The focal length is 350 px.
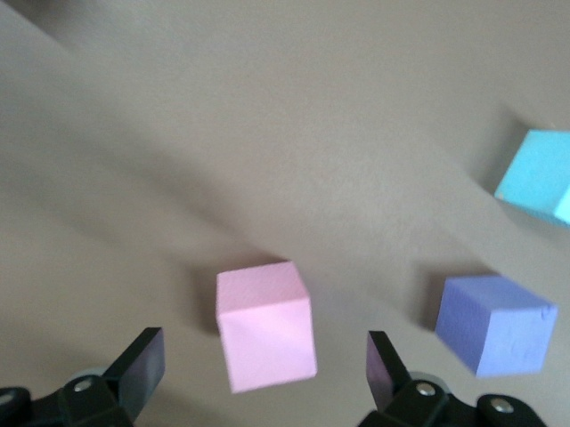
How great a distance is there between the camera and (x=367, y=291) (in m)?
0.30

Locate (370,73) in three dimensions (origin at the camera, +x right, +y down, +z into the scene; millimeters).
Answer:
(59, -104, 247)

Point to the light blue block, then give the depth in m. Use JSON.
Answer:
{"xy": [538, 174], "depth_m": 0.263}

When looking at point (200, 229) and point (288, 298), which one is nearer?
point (288, 298)

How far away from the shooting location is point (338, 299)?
11.55 inches

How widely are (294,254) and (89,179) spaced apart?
0.16 metres

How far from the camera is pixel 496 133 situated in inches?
10.99

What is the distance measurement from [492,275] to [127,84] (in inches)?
13.32

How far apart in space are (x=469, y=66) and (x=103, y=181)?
0.28m

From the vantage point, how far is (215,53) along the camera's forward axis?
0.23 metres

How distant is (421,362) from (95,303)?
29.2 cm

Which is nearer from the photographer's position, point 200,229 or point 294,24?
point 294,24

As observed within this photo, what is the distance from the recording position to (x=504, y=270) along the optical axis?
32.0cm

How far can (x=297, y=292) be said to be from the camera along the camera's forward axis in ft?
0.72

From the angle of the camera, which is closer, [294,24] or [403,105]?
[294,24]

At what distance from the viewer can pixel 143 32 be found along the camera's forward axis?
21.4cm

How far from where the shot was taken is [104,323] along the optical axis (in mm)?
260

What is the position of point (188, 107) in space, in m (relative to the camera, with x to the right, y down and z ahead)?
(-0.067, -0.074, 0.231)
